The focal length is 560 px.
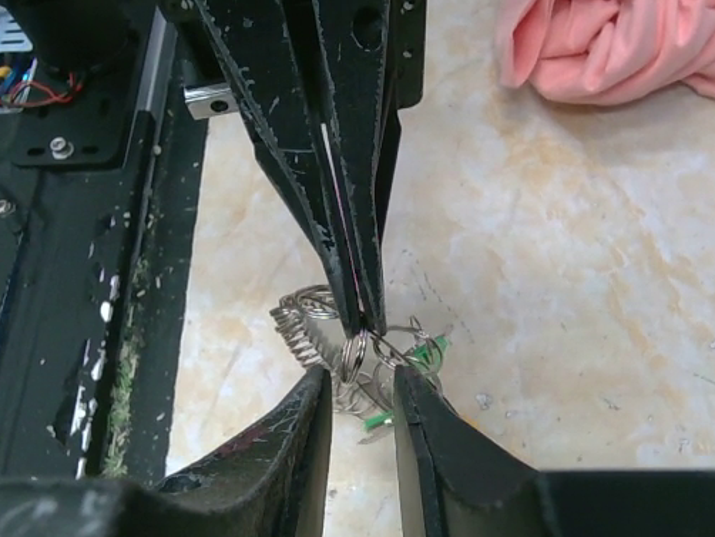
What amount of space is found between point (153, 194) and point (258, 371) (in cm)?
15.3

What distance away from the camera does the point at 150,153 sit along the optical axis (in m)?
0.38

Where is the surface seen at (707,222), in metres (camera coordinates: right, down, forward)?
(0.207, -0.027, 0.321)

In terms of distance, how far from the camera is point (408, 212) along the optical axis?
0.34m

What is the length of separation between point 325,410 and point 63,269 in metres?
0.27

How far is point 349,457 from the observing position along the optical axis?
27.6cm

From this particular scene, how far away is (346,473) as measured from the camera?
10.75 inches

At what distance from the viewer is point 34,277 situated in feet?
1.09

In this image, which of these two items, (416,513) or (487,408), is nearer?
(416,513)

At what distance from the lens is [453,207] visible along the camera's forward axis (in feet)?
1.11

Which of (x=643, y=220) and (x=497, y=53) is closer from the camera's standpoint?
(x=643, y=220)

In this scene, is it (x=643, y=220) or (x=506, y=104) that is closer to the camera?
(x=643, y=220)

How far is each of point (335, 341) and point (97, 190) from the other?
0.24 m

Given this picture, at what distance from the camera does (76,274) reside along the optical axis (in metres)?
0.33

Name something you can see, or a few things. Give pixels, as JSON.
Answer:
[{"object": "keyring", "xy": [351, 356]}, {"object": "green key", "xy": [422, 358]}]

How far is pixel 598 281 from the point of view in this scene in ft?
1.01

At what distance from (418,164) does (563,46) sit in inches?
4.52

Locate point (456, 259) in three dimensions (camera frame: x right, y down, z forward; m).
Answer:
(0.057, -0.005, 0.322)
